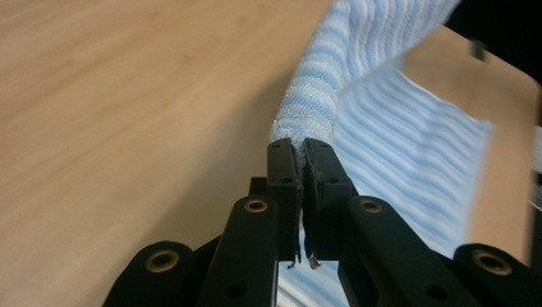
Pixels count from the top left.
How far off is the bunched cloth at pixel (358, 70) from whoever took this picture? 22.3cm
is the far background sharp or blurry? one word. blurry
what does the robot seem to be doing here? it seems to be lifting or folding a striped cloth on a wooden surface.
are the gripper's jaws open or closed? the jaws are closed together.
